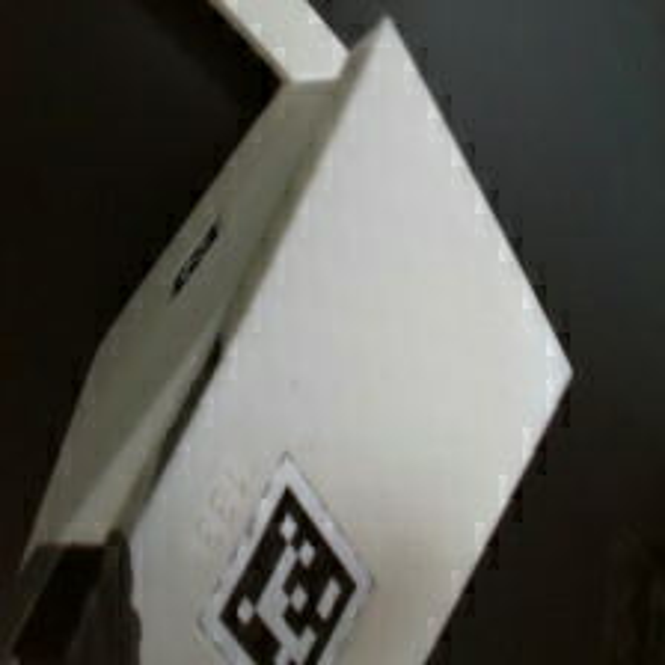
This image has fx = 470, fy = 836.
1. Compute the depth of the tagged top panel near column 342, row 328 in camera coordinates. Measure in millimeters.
91 millimeters
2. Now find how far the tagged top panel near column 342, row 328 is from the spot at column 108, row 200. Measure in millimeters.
183 millimeters
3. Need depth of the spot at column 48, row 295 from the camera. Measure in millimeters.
229 millimeters
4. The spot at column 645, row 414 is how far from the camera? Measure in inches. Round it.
14 inches
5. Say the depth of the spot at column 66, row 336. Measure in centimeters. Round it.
23 centimeters
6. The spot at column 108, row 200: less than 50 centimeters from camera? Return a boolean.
True
